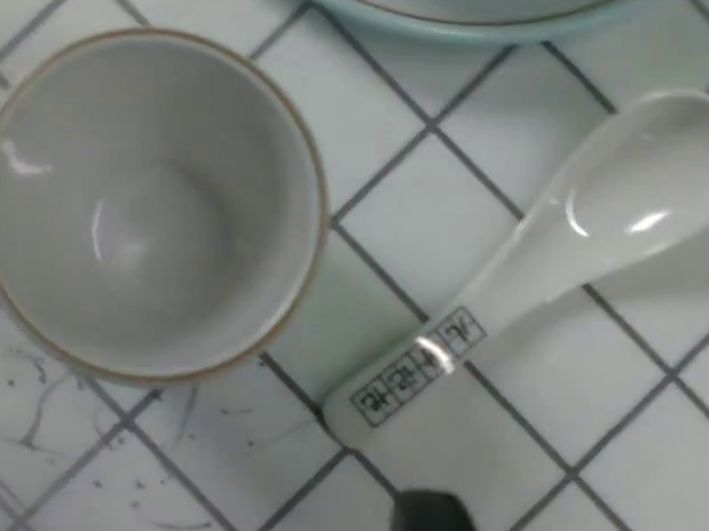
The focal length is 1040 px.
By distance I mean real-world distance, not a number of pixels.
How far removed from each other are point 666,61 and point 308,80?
106 millimetres

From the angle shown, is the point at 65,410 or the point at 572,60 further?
the point at 572,60

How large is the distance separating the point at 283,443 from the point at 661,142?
0.436ft

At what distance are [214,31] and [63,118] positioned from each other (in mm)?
80

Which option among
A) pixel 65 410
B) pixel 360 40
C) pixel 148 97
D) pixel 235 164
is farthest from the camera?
pixel 360 40

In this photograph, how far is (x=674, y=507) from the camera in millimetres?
306

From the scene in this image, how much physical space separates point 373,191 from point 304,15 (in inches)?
2.17

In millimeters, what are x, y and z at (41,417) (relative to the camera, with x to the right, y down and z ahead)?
(-87, 42, 282)

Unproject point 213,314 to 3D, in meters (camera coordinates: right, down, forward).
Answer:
(-0.037, 0.013, 0.272)

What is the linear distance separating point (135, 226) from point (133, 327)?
1.48 inches

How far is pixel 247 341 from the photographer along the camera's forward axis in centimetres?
21.5

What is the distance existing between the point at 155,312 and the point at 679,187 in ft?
0.486

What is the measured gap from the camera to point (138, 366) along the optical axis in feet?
0.708

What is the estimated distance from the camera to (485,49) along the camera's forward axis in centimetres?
31.1

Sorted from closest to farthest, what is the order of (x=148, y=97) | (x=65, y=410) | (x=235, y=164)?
(x=148, y=97) → (x=235, y=164) → (x=65, y=410)

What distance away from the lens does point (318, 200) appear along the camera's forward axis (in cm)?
22.1

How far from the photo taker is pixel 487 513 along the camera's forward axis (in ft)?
0.977

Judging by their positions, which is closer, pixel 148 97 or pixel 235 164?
pixel 148 97

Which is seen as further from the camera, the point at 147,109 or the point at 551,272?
the point at 551,272

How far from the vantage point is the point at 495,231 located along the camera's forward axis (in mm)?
306

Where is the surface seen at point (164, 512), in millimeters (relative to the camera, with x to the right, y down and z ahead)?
(-53, 69, 285)

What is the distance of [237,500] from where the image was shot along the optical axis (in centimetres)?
28.8

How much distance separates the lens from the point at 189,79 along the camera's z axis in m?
0.230
